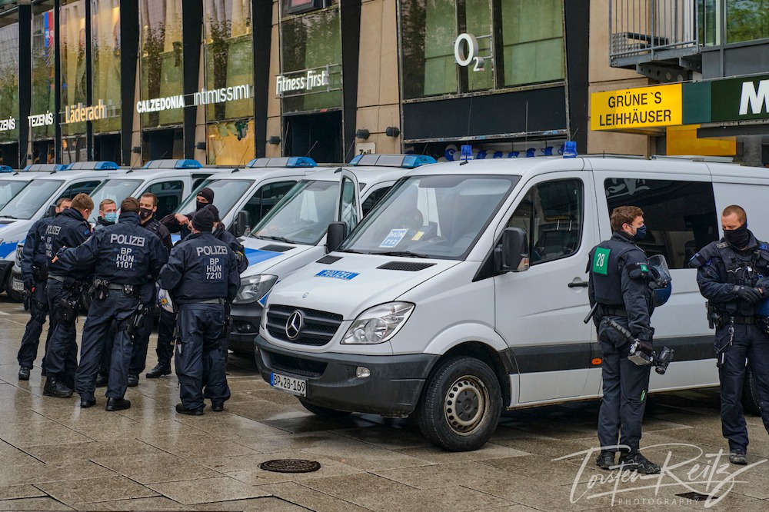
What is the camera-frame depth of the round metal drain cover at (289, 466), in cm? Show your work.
Edges: (258, 466), (321, 466)
Actual span across the view ≈ 40.5 cm
Span in pixels = 321 - 258 = 63 px
Focal length ≈ 1060 px
Distance from the camera = focal length * actual span / span in pixels = 1060 * 40.5 / 63 = 681.4 cm
